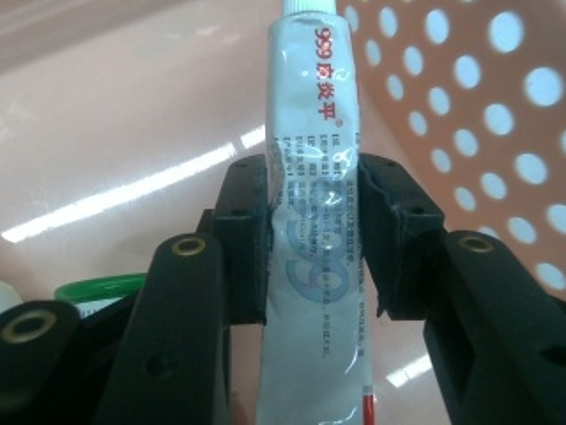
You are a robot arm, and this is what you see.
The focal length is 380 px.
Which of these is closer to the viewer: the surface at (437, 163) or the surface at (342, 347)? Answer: The surface at (342, 347)
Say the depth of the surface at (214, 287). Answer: 2.6 inches
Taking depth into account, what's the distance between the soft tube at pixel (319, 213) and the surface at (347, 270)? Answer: 0.6 inches
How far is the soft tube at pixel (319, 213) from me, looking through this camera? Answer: 3.8 inches
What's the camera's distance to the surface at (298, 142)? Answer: 3.9 inches
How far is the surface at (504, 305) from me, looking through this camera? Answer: 2.4 inches
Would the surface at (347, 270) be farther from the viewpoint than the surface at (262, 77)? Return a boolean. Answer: False
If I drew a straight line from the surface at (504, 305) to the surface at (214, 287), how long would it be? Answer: 1.9 inches
